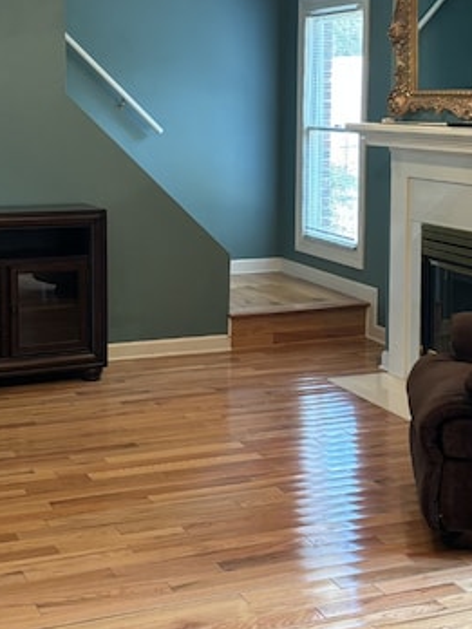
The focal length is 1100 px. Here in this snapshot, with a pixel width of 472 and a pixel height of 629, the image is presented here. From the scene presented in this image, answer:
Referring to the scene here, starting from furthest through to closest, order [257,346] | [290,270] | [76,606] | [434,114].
1. [290,270]
2. [257,346]
3. [434,114]
4. [76,606]

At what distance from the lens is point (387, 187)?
22.0ft

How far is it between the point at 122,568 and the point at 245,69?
482 centimetres

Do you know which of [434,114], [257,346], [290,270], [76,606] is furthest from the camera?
[290,270]

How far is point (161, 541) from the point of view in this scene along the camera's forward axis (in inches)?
148

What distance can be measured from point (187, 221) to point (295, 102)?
178 cm

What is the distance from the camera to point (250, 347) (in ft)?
21.4

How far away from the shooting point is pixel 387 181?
263 inches

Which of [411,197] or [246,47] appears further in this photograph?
[246,47]

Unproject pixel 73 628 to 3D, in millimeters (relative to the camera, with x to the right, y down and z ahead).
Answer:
(-451, 862, 3151)

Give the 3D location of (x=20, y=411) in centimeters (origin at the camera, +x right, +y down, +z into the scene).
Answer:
(-101, 45, 526)

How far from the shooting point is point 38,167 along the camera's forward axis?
19.4 ft

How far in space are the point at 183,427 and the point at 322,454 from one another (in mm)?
695

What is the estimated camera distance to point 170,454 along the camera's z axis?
15.2 ft

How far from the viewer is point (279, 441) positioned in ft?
15.8

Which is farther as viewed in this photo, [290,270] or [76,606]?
[290,270]

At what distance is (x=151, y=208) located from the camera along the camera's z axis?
20.3 feet

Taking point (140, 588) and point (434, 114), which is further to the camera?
point (434, 114)

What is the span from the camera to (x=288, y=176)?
25.6 feet

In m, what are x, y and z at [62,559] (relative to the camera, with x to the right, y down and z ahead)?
(-0.55, 0.77, 3.60)

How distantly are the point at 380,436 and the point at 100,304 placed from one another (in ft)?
5.42

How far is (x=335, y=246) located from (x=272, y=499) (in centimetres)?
336

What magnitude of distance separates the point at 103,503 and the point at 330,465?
0.97m
